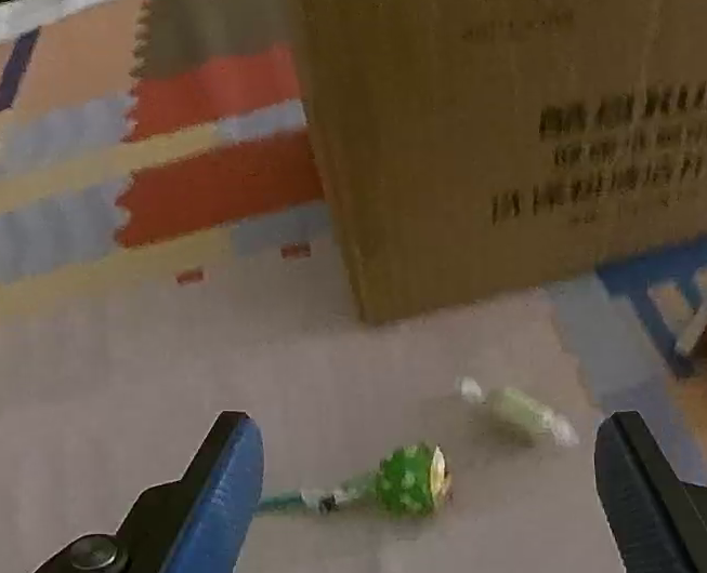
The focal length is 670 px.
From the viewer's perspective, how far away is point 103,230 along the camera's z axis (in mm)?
327

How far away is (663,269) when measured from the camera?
0.26m

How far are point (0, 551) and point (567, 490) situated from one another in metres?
0.22

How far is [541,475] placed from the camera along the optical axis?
217 mm

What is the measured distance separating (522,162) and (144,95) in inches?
11.24

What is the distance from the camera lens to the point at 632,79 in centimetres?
18.5

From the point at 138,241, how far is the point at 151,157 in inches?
2.59

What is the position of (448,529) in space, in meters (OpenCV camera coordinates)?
(0.030, 0.082, 0.211)

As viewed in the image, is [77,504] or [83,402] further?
[83,402]

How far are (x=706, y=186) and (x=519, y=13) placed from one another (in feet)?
0.41

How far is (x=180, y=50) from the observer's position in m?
0.43

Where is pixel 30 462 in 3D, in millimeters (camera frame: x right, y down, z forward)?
(-136, 74, 249)

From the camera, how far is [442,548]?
20.7cm

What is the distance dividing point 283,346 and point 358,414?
45 millimetres

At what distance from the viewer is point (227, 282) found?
0.961ft

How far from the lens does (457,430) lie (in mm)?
233

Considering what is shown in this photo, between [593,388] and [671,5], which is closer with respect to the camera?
[671,5]

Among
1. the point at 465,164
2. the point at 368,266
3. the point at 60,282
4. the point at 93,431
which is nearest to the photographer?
the point at 465,164

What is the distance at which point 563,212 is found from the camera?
230 millimetres

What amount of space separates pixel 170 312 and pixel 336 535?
125 mm

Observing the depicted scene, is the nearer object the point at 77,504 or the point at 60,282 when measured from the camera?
the point at 77,504

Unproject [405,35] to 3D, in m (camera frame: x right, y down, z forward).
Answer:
(0.013, -0.065, 0.163)

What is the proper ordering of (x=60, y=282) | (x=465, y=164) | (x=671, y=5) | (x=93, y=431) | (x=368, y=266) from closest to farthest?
(x=671, y=5)
(x=465, y=164)
(x=368, y=266)
(x=93, y=431)
(x=60, y=282)
